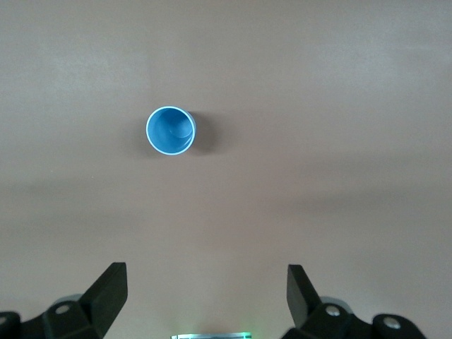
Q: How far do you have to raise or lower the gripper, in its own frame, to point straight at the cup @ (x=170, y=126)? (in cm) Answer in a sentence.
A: The up/down offset of the cup @ (x=170, y=126) from the tool axis, in the tool frame, is 10.2 cm up.
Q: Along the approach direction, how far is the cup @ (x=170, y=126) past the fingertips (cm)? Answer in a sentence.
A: In the gripper's forward direction, the gap from the tips to the cup @ (x=170, y=126) measures 38.9 cm.
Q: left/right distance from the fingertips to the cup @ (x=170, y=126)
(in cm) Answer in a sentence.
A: The left/right gap between the gripper fingers and the cup @ (x=170, y=126) measures 9.8 cm to the left.
